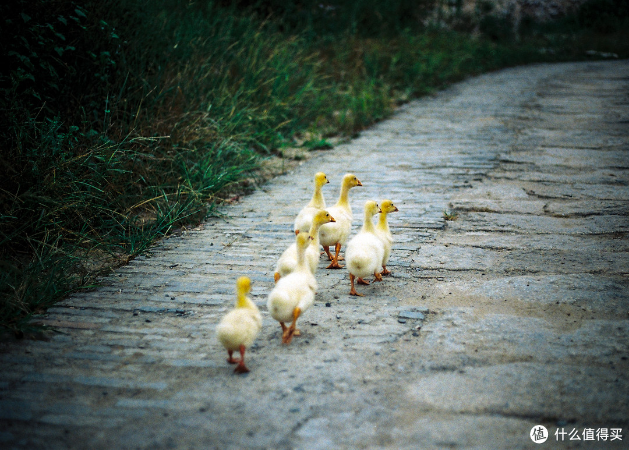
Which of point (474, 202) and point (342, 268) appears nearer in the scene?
point (342, 268)

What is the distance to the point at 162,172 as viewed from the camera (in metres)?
5.18

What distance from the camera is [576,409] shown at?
7.20 ft

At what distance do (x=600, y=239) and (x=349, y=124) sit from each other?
4.82 metres

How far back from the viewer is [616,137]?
680 cm

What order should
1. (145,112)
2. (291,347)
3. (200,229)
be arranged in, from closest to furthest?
(291,347) → (200,229) → (145,112)

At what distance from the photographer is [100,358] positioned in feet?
8.74

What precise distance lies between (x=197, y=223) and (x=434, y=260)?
7.20 ft

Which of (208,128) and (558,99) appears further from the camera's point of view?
(558,99)

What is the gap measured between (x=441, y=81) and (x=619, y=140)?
222 inches

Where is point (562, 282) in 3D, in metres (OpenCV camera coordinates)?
(1.59, 0.37, 3.36)

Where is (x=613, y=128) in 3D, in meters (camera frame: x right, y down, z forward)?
(4.10, -1.32, 7.20)

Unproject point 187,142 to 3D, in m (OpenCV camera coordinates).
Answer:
(-1.36, -0.89, 5.65)

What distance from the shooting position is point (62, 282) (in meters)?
3.36

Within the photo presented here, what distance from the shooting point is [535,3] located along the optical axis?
19.8 m

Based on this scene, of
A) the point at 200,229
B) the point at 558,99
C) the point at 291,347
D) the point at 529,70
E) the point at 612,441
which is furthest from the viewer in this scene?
the point at 529,70

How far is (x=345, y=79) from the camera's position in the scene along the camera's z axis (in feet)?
33.3

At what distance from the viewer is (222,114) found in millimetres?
6375

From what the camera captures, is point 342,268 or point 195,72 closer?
point 342,268

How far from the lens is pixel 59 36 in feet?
16.6

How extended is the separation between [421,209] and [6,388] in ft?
11.7

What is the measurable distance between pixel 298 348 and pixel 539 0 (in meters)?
21.2

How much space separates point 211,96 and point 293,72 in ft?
8.39
